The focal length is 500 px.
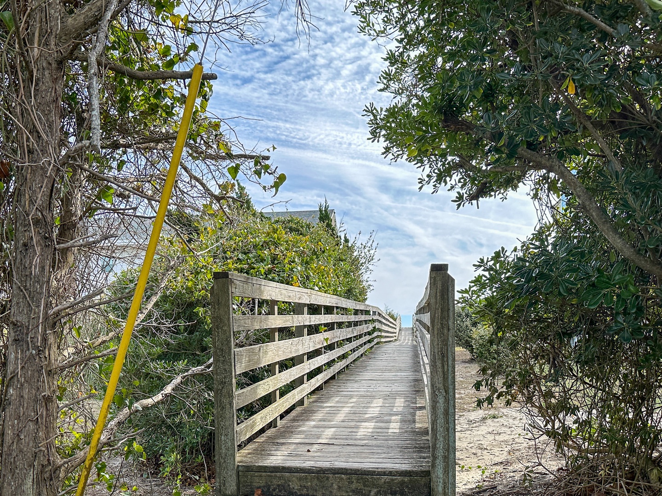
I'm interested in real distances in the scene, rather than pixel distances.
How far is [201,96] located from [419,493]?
2.89m

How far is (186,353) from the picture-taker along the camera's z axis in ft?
19.8

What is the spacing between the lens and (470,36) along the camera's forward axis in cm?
323

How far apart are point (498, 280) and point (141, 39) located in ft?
9.69

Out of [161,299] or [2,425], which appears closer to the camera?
[2,425]

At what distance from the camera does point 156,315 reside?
12.9ft

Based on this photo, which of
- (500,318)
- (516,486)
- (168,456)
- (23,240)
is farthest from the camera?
(168,456)

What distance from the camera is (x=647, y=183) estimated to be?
2990 millimetres

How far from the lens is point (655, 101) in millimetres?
3352

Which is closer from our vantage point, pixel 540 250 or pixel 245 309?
pixel 540 250

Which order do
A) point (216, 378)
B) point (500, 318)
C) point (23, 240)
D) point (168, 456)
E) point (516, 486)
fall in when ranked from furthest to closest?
point (168, 456), point (516, 486), point (500, 318), point (216, 378), point (23, 240)

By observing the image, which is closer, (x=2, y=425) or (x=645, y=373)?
(x=2, y=425)

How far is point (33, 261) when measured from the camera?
8.34 ft

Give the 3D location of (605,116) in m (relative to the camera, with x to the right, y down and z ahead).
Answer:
(1.84, -0.88, 3.32)

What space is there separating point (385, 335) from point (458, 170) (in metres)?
15.6

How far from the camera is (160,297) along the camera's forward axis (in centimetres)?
584

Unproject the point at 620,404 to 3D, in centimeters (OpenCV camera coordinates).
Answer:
(208, 113, 355)

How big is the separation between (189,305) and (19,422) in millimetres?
3653

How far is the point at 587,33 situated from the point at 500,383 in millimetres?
6997

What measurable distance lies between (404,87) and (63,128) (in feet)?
11.2

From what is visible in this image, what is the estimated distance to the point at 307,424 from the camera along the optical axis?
420 cm

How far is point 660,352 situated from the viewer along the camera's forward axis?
316 cm

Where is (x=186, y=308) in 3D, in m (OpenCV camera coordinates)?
(-1.78, 0.75, 6.11)
